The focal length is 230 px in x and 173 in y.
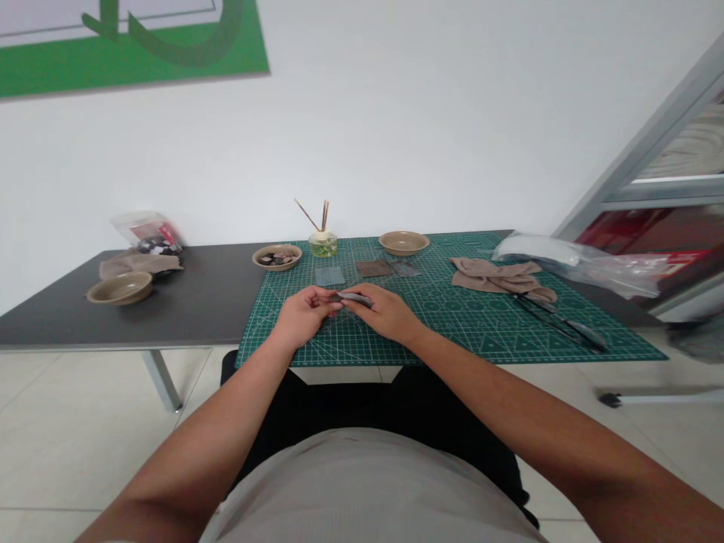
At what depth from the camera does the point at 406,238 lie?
0.590m

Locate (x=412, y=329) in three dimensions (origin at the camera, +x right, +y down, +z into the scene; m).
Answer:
(0.066, 0.105, 0.334)

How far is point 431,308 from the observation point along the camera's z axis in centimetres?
43.9

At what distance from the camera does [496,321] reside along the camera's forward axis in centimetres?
42.3

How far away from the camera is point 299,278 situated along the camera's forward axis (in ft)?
1.662

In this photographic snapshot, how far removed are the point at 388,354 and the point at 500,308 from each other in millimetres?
228

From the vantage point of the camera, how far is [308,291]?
357 millimetres

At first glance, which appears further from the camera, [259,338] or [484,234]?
[484,234]

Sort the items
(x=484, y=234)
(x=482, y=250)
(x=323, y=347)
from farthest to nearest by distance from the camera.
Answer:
(x=484, y=234) > (x=482, y=250) > (x=323, y=347)

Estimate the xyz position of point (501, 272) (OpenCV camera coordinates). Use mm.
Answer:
(264, 4, 509)

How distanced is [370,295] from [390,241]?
28.0 cm

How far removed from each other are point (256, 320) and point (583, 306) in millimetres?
558

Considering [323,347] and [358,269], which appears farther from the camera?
[358,269]

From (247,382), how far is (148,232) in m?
0.635

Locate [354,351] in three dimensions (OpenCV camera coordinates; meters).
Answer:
(-0.013, 0.162, 0.362)

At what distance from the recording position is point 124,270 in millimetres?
465

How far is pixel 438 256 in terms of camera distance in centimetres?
58.8

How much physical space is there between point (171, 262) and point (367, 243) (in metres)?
0.504

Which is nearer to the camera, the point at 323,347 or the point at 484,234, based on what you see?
the point at 323,347

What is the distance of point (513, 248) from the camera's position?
57.3 centimetres

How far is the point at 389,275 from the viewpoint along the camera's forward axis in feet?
1.714

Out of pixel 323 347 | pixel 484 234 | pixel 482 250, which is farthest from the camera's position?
pixel 484 234

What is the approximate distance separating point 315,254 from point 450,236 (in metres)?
0.365
